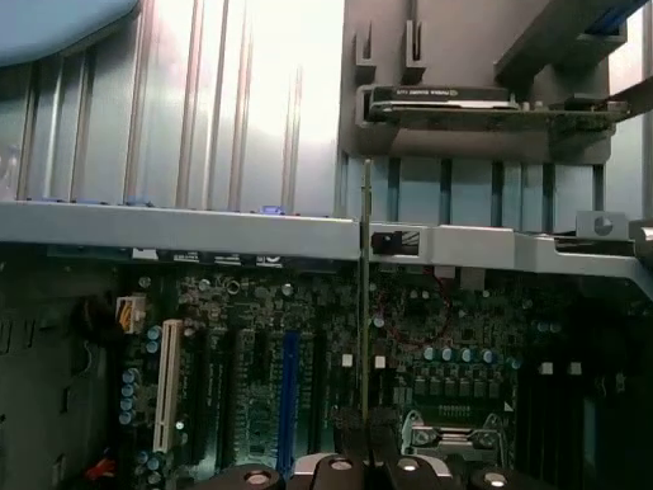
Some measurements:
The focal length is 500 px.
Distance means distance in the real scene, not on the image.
So how far is pixel [188, 481] from pixel [64, 357]? -> about 13 centimetres
Compute the depth of pixel [415, 333] in camera coordinates. -> about 35 centimetres
Please compute the straight-line distance between pixel [148, 352] and pixel [247, 189]. -> about 13 centimetres
Which has more distance from the camera: pixel [247, 189] or pixel [64, 357]? -> pixel [247, 189]
